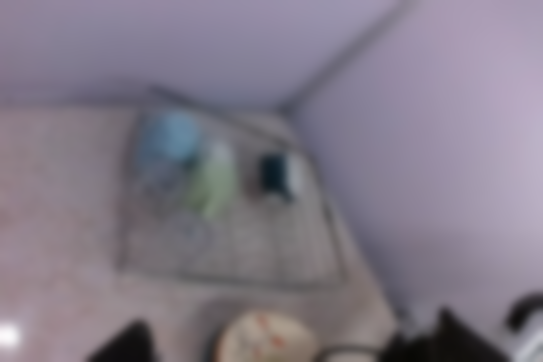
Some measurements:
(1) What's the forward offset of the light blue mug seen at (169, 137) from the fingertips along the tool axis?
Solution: 356 mm
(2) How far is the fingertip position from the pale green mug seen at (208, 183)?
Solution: 381 mm
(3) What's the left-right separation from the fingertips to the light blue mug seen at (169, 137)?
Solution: left: 165 mm
